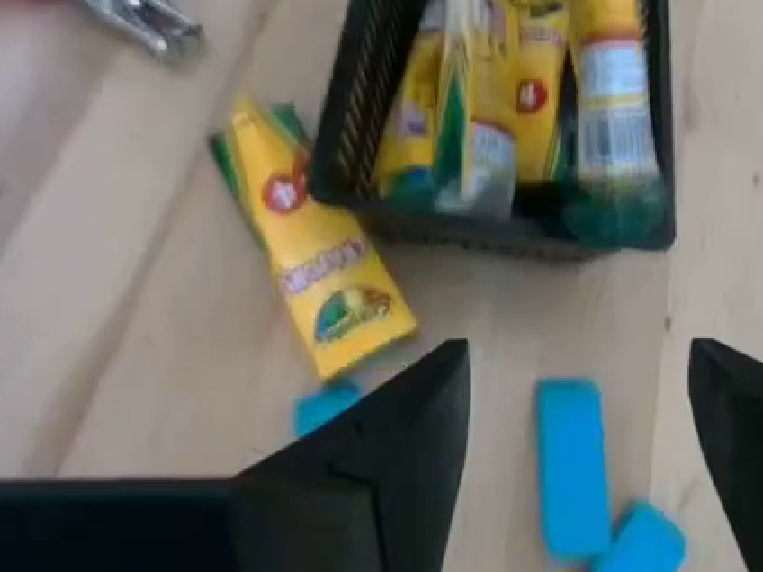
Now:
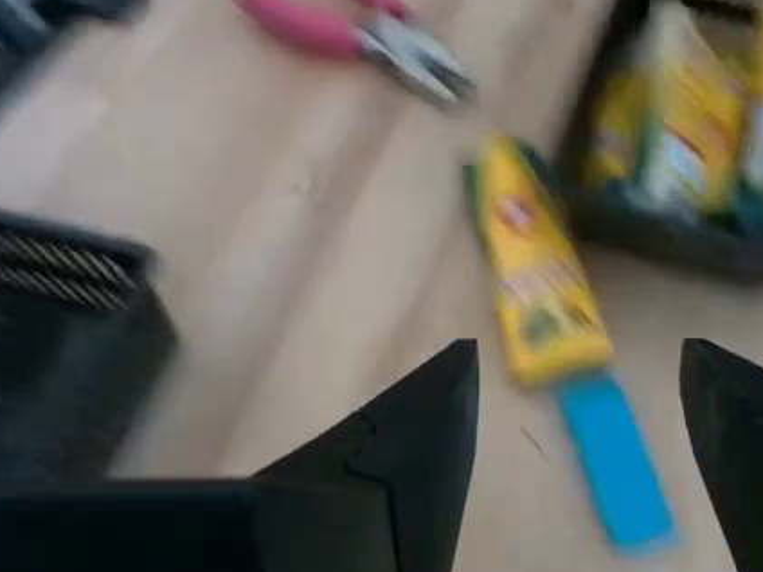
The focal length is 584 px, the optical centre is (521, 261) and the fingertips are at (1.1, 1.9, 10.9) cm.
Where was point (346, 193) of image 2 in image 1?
[31, 168]
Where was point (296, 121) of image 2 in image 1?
out of view
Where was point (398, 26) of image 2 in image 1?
out of view
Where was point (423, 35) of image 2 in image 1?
out of view
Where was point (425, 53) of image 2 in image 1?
out of view
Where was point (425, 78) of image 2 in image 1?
[130, 22]
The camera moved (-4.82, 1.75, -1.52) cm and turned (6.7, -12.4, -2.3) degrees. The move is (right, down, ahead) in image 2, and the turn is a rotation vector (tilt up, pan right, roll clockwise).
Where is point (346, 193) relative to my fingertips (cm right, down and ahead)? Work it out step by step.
Same point in image 1: (31, 168)
Lens distortion: small
With the camera's turn undone = (31, 168) rotated by (-6.7, 12.4, 2.3) degrees = (222, 231)
Disparity in x = 222 − 346 = -124 px
Pixels from centre = 222 − 521 = -299 px
Depth = (focal length × move right − pixels from centre × move ahead) / disparity = (584 × (-4.82) − (-299) × (-1.52)) / (-124) = (-2814.88 − 454.48) / (-124) = -3269.36 / (-124) = 26.4 cm
Right of the camera = (x − centre x) × depth / focal length = (346 − 521) × 26.4 / 584 = -7.9 cm
Down from the camera = (y − centre y) × depth / focal length = (193 − 261) × 26.4 / 584 = -3.1 cm
From the fingertips = (right, down, depth) − fingertips = (-7.9, -3.1, 26.4) − (1.1, 1.9, 10.9) = (-9.0, -5.0, 15.5) cm
Would the fingertips close on that exact spot? no
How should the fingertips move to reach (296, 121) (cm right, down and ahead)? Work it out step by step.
Same point in image 1: out of view, so can't triangulate
Depth by eye ≈ 27.2 cm
Right of the camera = (x − centre x) × depth / focal length = (296 − 521) × 27.2 / 584 = -10.5 cm
Down from the camera = (y − centre y) × depth / focal length = (121 − 261) × 27.2 / 584 = -6.5 cm
From the fingertips = (right, down, depth) − fingertips = (-10.5, -6.5, 27.2) − (1.1, 1.9, 10.9) = (-11.6, -8.4, 16.3) cm
Would the fingertips close on that exact spot? no
